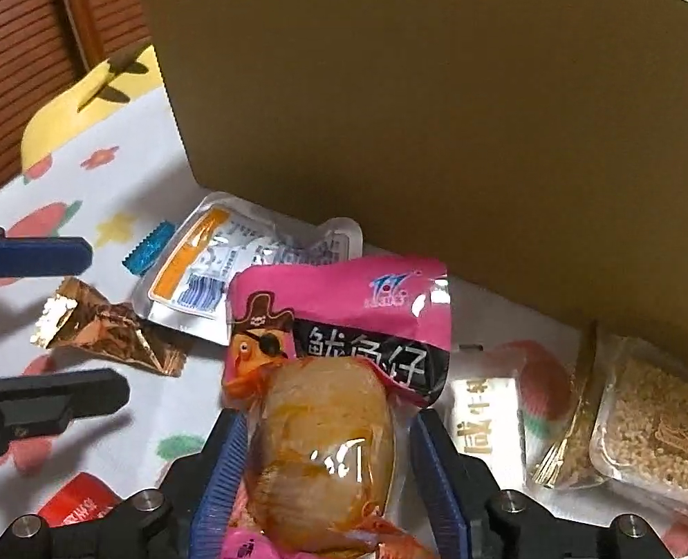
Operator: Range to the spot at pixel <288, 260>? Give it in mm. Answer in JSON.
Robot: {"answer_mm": 156}
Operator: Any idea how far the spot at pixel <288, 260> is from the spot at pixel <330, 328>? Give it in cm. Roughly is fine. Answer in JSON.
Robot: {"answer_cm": 4}
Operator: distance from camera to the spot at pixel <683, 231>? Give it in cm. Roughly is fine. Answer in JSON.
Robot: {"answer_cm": 9}
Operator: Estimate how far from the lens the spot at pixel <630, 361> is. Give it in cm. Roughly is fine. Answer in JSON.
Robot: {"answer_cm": 11}
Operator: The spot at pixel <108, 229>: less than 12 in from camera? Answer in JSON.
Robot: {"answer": true}
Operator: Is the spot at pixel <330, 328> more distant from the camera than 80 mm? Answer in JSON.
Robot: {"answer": true}
